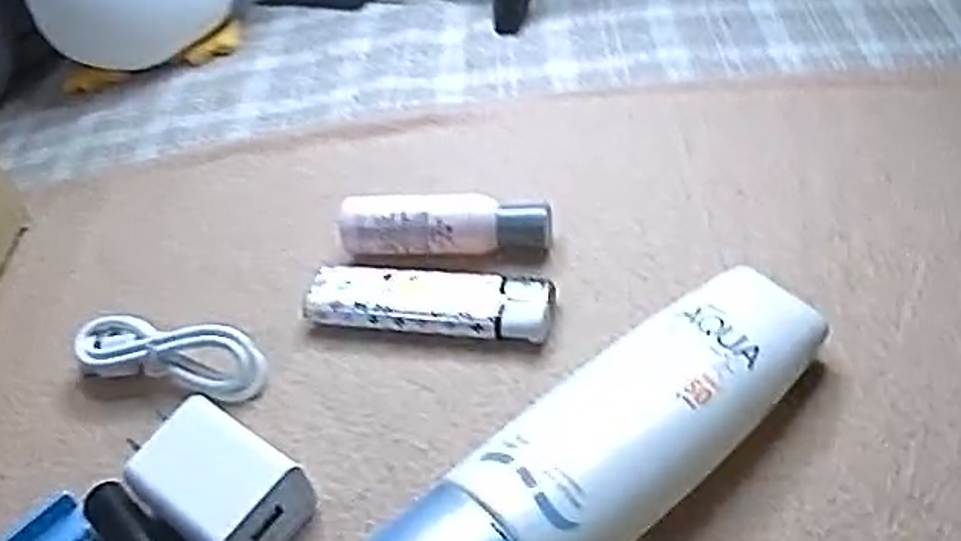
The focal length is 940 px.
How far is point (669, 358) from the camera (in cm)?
25.1
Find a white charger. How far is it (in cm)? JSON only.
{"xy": [218, 488], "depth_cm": 24.1}
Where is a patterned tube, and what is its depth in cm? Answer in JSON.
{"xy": [428, 307], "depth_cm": 29.2}
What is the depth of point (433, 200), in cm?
31.1
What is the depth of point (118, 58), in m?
0.41
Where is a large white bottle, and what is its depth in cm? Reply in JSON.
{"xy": [605, 459], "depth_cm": 23.2}
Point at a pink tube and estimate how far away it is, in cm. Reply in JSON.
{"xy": [445, 229], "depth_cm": 30.6}
